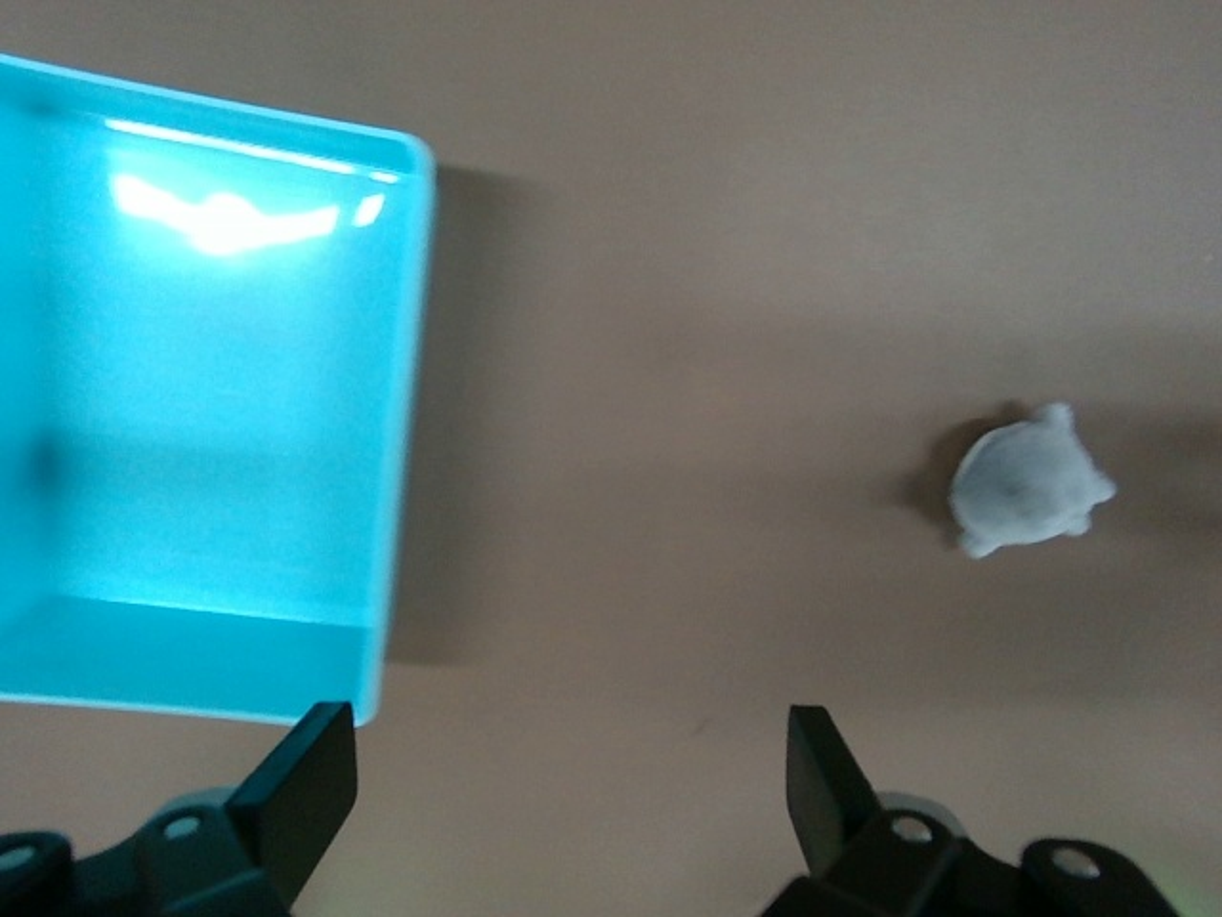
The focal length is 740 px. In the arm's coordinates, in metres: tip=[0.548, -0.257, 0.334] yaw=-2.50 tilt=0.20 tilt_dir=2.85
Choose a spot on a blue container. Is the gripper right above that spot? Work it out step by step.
Blue container: at (214, 258)
Where the gripper would land: (539, 436)
Gap right in the image ≈ -0.188 m
Gap up in the image ≈ 0.118 m
Image right, in the arm's axes = (cos(yaw), sin(yaw)) = (cos(-2.50), sin(-2.50)) = (-0.801, -0.598)
Image up, in the arm's axes = (-sin(yaw), cos(yaw)) = (0.598, -0.801)
Move = gap right × image right + gap up × image up = -0.188 × (-0.801, -0.598) + 0.118 × (0.598, -0.801) = (0.221, 0.018) m
Goal = tip + move = (0.548, -0.257) + (0.221, 0.018) = (0.769, -0.239) m
Distance to move = √(0.221² + 0.018²) = 0.222 m
Lined up (within 0.02 m)? 0.222 ≥ 0.02, so no
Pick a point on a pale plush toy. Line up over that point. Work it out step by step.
Pale plush toy: at (1028, 486)
Where the gripper would land: (539, 436)
Gap right in the image ≈ 0.312 m
Gap up in the image ≈ -0.035 m
Image right, in the arm's axes = (cos(yaw), sin(yaw)) = (cos(-2.50), sin(-2.50)) = (-0.801, -0.598)
Image up, in the arm's axes = (-sin(yaw), cos(yaw)) = (0.598, -0.801)
Move = gap right × image right + gap up × image up = 0.312 × (-0.801, -0.598) + (-0.035) × (0.598, -0.801) = (-0.271, -0.159) m
Goal = tip + move = (0.548, -0.257) + (-0.271, -0.159) = (0.277, -0.416) m
Distance to move = √((-0.271)² + (-0.159)²) = 0.314 m
Lined up already (within 0.02 m)? 0.314 ≥ 0.02, so no
